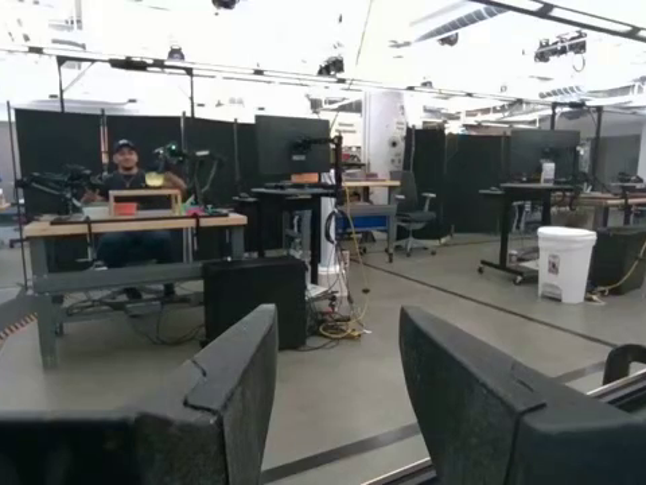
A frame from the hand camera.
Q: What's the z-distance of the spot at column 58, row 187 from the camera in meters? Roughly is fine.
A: 2.7 meters
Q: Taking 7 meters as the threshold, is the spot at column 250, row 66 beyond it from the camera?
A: Nope
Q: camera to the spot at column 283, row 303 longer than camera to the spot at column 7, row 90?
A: Nope
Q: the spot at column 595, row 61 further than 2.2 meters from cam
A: Yep
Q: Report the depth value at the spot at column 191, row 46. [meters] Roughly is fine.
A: 3.9 meters
